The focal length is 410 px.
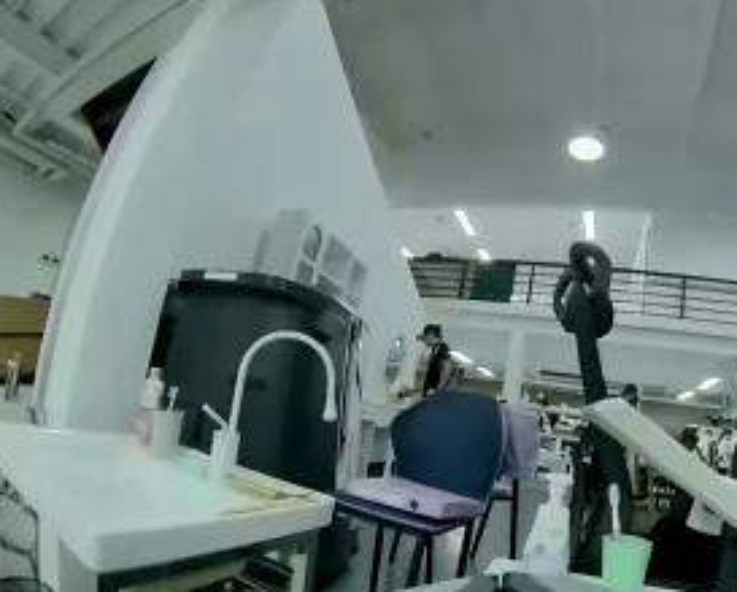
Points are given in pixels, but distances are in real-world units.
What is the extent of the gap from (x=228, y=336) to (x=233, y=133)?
65.35 inches

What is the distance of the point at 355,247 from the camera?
3.73m

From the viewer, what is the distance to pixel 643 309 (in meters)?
5.22

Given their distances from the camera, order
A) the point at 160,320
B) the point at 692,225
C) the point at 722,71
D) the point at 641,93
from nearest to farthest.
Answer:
the point at 160,320
the point at 722,71
the point at 641,93
the point at 692,225

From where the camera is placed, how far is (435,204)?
694.6cm

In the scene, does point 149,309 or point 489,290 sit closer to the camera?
point 149,309

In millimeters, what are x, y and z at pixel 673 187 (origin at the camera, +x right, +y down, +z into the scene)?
(4653, -1967, 5315)

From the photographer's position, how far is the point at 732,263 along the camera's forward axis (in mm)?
4729

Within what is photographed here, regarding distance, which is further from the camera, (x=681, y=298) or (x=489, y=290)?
(x=489, y=290)

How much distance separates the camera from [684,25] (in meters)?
3.36

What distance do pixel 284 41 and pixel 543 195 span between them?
16.114ft

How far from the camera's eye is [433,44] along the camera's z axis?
15.970ft

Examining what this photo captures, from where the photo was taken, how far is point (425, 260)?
23.331 feet

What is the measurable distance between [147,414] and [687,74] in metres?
5.96

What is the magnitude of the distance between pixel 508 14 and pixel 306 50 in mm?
2653

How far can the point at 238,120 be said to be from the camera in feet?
8.29

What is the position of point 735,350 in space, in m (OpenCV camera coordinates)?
(5.270, 0.593, 4.335)

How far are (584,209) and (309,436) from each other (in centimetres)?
632.3

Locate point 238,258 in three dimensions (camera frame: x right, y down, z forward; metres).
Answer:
(-0.791, -0.237, 2.621)

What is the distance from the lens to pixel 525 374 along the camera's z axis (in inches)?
231.84

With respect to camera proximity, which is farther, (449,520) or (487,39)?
(487,39)

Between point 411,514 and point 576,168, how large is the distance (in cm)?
638.9

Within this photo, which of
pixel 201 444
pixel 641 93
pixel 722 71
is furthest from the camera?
pixel 641 93
